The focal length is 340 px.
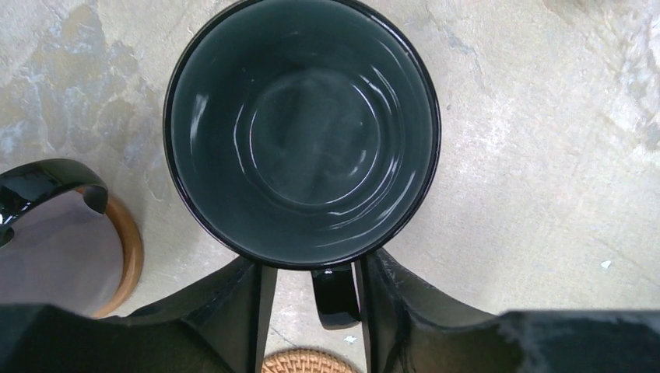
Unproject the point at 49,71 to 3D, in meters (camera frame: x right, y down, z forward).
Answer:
(-0.161, -0.067, 0.186)

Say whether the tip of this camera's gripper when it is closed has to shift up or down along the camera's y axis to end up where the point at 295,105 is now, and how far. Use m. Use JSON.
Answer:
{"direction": "up", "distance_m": 0.058}

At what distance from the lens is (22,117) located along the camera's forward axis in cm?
18.9

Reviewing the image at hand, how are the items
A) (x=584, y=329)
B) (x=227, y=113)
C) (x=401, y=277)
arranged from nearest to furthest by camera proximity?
(x=584, y=329), (x=401, y=277), (x=227, y=113)

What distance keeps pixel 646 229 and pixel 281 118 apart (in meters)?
0.229

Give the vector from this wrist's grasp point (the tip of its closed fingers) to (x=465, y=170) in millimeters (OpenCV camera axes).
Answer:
(85, -36, 48)

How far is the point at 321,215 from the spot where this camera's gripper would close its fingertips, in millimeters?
27

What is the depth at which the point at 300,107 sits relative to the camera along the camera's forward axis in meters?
0.133

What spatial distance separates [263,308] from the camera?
0.408 feet

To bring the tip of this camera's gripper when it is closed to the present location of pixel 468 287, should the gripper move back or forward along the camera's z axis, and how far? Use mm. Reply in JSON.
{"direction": "forward", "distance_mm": 57}

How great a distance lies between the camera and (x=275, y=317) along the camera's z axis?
207mm

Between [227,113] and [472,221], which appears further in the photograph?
[472,221]

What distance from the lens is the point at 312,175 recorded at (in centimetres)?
13.3

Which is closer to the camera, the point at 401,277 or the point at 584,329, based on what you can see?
the point at 584,329

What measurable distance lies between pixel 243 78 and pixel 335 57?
34 mm

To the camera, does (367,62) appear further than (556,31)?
No

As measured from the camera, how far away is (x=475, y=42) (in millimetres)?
187

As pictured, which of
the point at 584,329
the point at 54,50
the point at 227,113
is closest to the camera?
the point at 584,329

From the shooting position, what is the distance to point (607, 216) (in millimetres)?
201

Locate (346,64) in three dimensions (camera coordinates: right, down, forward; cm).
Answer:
(0.4, -4.5, 12.1)

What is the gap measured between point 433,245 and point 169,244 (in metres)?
0.159

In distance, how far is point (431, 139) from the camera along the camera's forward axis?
106mm

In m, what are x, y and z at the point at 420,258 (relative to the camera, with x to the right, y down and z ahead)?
(0.052, 0.042, 0.203)

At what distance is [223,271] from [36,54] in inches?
7.35

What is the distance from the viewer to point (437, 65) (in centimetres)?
18.9

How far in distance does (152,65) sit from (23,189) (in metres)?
0.099

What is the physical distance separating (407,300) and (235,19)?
95 millimetres
